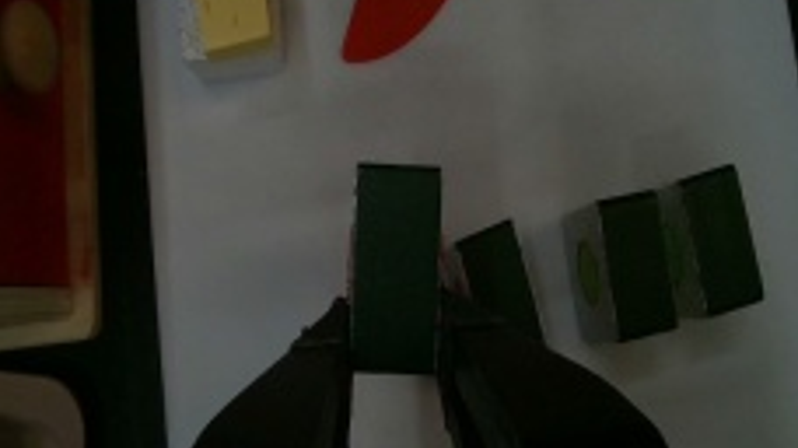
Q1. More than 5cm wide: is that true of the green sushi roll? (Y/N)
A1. N.

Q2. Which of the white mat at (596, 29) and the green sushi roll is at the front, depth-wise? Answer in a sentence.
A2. In the depth comparison of the white mat and the green sushi roll, the closer one is the green sushi roll.

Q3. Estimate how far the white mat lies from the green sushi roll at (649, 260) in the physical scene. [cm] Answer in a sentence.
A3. The Euclidean distance from the green sushi roll to the white mat measures 8.0cm.

